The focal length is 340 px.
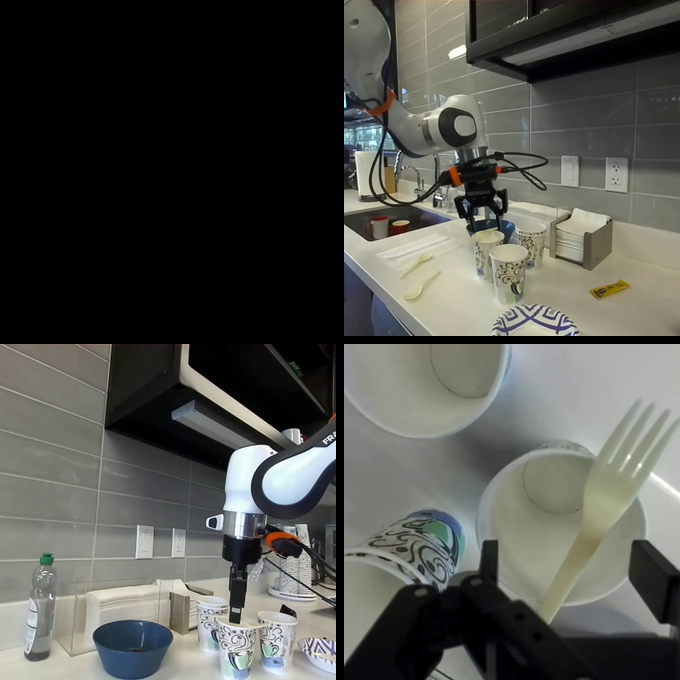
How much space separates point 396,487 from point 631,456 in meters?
0.22

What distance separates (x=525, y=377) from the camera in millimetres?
259

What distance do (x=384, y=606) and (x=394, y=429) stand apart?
141 mm

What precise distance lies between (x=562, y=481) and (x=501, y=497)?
0.10m

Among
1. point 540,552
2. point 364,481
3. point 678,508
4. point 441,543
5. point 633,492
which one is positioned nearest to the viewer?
point 633,492

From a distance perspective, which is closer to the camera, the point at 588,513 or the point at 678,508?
the point at 588,513

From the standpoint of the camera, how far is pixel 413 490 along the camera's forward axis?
305 millimetres

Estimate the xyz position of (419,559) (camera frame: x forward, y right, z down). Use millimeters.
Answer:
(211, -58, 30)

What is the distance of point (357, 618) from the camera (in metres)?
0.23

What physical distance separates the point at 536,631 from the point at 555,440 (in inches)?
8.00

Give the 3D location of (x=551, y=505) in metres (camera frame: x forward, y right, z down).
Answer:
(0.286, 0.032, -0.005)

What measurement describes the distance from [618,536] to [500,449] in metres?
0.14

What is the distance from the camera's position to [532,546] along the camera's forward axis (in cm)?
23.0

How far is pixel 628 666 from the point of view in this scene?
0.09 metres

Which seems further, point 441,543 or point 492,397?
point 441,543

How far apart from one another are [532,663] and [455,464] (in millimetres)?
233

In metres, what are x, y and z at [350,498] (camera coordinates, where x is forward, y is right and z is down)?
(0.317, -0.151, -0.012)

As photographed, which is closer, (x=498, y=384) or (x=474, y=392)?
(x=498, y=384)

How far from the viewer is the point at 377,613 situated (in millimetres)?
244

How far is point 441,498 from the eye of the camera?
305mm

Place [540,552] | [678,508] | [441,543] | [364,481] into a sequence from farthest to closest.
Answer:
[364,481]
[678,508]
[441,543]
[540,552]

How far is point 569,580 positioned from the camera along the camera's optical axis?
17.0 cm

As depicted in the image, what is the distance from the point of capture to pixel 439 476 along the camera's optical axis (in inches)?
11.70
